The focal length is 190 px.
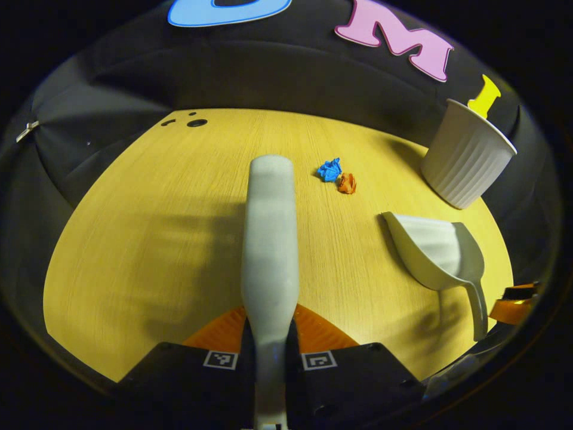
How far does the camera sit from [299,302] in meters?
0.171

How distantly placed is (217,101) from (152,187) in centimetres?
38.2

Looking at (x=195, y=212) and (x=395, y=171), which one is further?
(x=395, y=171)

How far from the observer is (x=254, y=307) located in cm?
9.8

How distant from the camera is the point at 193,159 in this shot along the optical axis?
0.289 metres

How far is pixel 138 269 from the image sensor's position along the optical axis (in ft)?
0.518

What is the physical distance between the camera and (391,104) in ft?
1.357

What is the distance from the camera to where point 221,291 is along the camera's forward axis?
16.5 centimetres

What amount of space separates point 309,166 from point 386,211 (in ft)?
0.497

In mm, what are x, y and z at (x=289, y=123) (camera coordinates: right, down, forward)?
(12, -258, 426)

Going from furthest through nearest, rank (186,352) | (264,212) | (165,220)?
(165,220), (264,212), (186,352)

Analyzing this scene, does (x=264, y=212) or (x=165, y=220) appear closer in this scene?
(x=264, y=212)

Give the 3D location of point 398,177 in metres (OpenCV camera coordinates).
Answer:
(0.236, -0.088, 0.345)

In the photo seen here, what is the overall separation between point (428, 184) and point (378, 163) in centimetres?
14.8

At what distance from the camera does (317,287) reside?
0.183m

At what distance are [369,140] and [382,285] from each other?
0.416m

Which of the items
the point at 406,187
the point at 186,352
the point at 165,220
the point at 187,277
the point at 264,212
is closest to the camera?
the point at 186,352

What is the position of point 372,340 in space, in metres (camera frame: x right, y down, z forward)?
(0.097, 0.150, 0.147)

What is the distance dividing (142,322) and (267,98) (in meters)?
0.590

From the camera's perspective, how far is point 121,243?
0.562 ft

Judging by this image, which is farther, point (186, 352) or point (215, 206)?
point (215, 206)

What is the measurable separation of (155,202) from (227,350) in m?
0.236

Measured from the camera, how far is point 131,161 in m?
0.272
